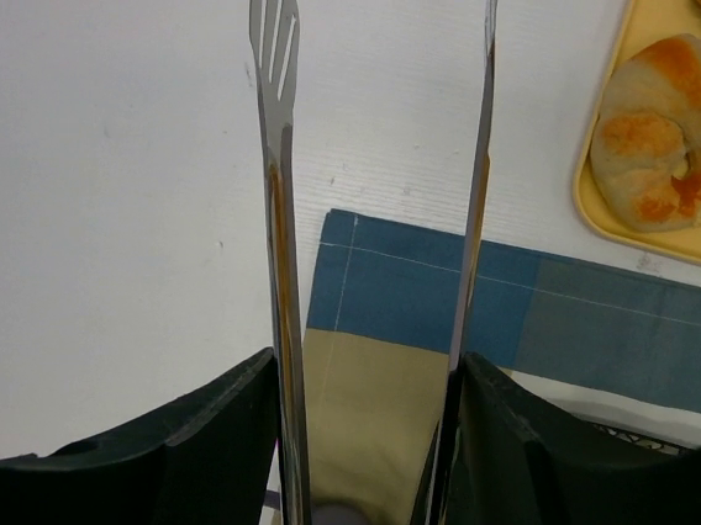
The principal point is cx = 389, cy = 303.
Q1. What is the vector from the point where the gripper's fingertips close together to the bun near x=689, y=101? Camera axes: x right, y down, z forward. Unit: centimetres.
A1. 16.6, -12.5, 10.6

